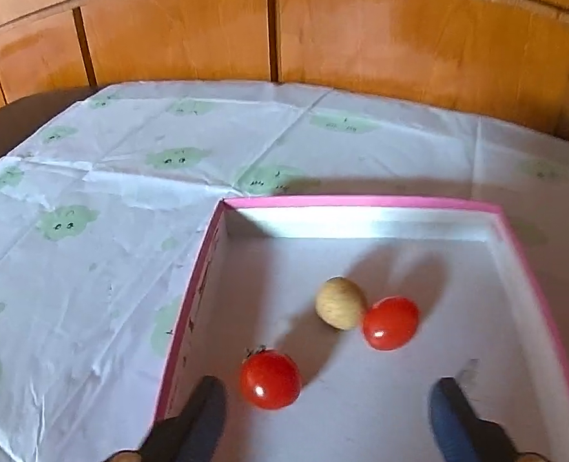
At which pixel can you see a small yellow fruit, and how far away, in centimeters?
(340, 304), 19.5 centimeters

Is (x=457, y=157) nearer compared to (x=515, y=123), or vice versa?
(x=457, y=157)

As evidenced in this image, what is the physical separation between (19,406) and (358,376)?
0.199 metres

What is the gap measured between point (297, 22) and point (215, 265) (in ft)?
1.193

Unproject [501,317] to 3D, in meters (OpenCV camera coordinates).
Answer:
(0.126, 0.049, 0.203)

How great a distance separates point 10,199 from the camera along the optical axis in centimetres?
35.7

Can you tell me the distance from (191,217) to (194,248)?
0.118 ft

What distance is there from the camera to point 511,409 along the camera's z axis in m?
0.160

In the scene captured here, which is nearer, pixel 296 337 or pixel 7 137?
pixel 296 337

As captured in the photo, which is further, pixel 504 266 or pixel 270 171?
pixel 270 171

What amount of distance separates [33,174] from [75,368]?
0.290 meters

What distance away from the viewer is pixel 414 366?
186 millimetres

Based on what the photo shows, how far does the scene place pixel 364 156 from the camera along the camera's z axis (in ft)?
1.129

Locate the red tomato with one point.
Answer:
(269, 379)

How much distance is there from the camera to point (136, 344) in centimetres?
21.3

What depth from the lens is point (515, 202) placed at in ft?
0.954

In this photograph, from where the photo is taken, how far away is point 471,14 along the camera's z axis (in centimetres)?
36.3

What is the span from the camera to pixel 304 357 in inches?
7.67

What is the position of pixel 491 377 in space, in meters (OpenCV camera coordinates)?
(0.107, 0.075, 0.175)
